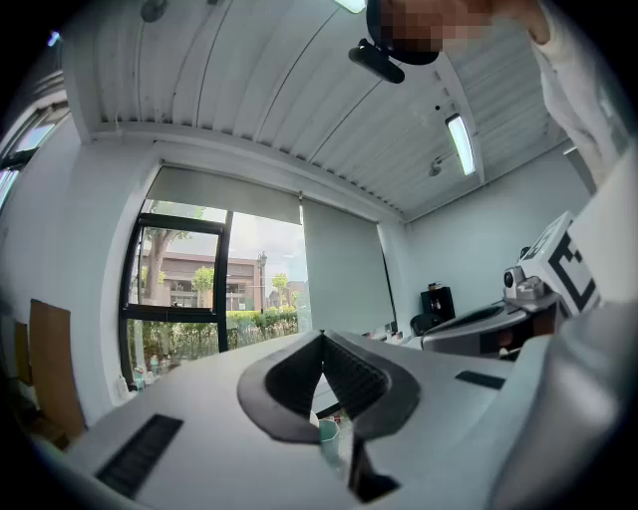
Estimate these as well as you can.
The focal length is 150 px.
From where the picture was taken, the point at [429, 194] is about 253 cm away.
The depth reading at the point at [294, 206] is 185 cm.
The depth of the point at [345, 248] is 213 cm.
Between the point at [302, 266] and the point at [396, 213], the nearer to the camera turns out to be the point at [302, 266].
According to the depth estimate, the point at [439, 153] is 160 cm from the camera.
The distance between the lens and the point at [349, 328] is 172 cm.
